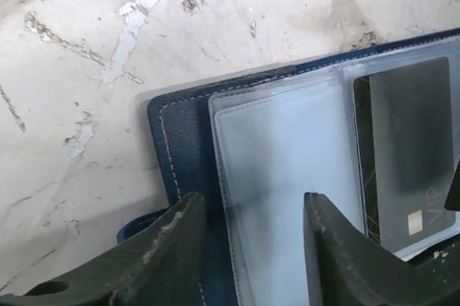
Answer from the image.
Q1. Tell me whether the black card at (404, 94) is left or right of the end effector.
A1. right

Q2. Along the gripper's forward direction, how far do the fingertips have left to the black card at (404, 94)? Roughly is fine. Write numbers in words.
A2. six centimetres

